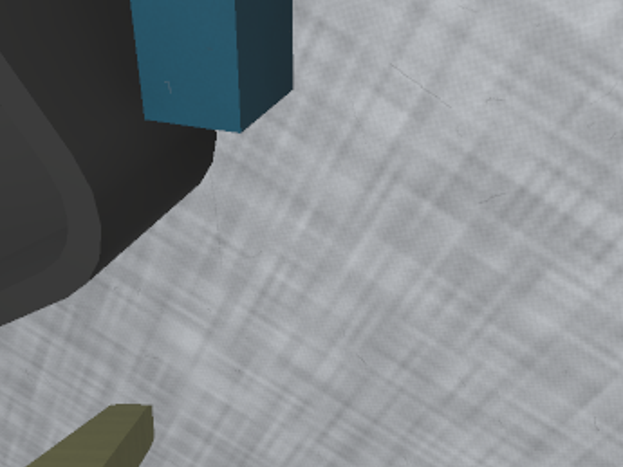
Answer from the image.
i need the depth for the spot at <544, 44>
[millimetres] Approx. 159 mm
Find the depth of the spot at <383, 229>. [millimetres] Approx. 195 mm
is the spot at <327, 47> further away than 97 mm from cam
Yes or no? Yes
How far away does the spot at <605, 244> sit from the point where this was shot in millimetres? Approx. 175 mm
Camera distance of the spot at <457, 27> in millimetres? Approx. 164 mm
